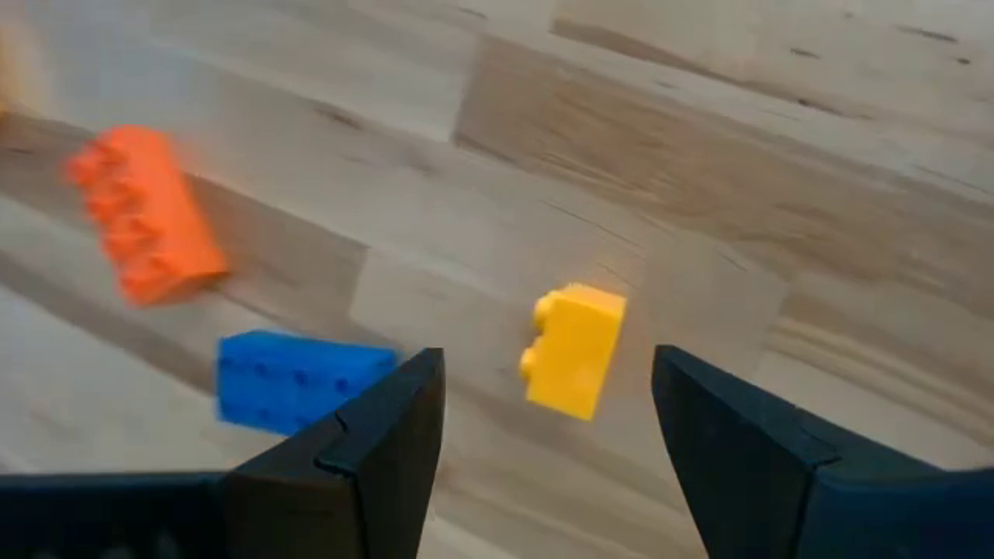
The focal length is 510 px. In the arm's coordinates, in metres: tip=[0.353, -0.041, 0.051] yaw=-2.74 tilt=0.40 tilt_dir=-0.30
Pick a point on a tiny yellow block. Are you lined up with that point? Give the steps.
Tiny yellow block: at (573, 350)
Going straight down, the gripper lands at: (579, 335)
Gap right in the image ≈ -0.002 m
Gap up in the image ≈ -0.004 m
Image right, in the arm's axes = (cos(yaw), sin(yaw)) = (cos(-2.74), sin(-2.74)) = (-0.920, -0.391)
Image up, in the arm's axes = (-sin(yaw), cos(yaw)) = (0.391, -0.920)
Move = gap right × image right + gap up × image up = -0.002 × (-0.920, -0.391) + (-0.004) × (0.391, -0.920) = (0.000, 0.004) m
Target = tip + move = (0.353, -0.041) + (0.000, 0.004) = (0.353, -0.037) m
Distance to move = √(0.000² + 0.004²) = 0.004 m
Lined up (within 0.02 m)? 0.004 < 0.02, so yes
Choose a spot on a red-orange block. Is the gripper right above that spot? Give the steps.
Red-orange block: at (148, 210)
Going straight down, the gripper lands at: (579, 335)
Gap right in the image ≈ -0.165 m
Gap up in the image ≈ 0.036 m
Image right, in the arm's axes = (cos(yaw), sin(yaw)) = (cos(-2.74), sin(-2.74)) = (-0.920, -0.391)
Image up, in the arm's axes = (-sin(yaw), cos(yaw)) = (0.391, -0.920)
Move = gap right × image right + gap up × image up = -0.165 × (-0.920, -0.391) + 0.036 × (0.391, -0.920) = (0.166, 0.031) m
Target = tip + move = (0.353, -0.041) + (0.166, 0.031) = (0.519, -0.010) m
Distance to move = √(0.166² + 0.031²) = 0.169 m
Lined up (within 0.02 m)? 0.169 ≥ 0.02, so no
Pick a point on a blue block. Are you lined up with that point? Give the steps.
Blue block: at (295, 381)
Going straight down, the gripper lands at: (579, 335)
Gap right in the image ≈ -0.102 m
Gap up in the image ≈ -0.024 m
Image right, in the arm's axes = (cos(yaw), sin(yaw)) = (cos(-2.74), sin(-2.74)) = (-0.920, -0.391)
Image up, in the arm's axes = (-sin(yaw), cos(yaw)) = (0.391, -0.920)
Move = gap right × image right + gap up × image up = -0.102 × (-0.920, -0.391) + (-0.024) × (0.391, -0.920) = (0.084, 0.062) m
Target = tip + move = (0.353, -0.041) + (0.084, 0.062) = (0.437, 0.021) m
Distance to move = √(0.084² + 0.062²) = 0.104 m
Lined up (within 0.02 m)? 0.104 ≥ 0.02, so no
